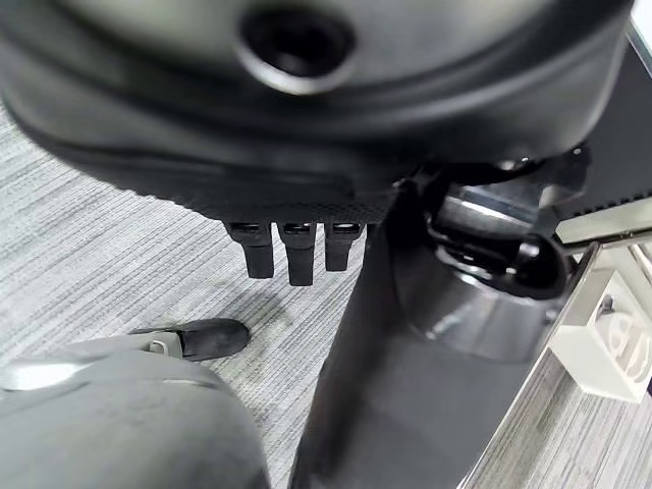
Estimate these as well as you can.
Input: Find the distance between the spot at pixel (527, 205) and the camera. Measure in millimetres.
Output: Its depth is about 57 millimetres.
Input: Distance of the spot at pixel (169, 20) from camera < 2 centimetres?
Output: no
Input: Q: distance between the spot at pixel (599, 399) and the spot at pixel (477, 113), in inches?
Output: Looks like 47.5 inches.
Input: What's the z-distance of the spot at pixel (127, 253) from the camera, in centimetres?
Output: The depth is 56.4 centimetres.
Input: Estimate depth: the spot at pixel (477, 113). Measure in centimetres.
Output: It's roughly 4.7 centimetres from the lens.
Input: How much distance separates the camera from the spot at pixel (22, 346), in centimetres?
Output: The spot at pixel (22, 346) sits about 50.9 centimetres away.
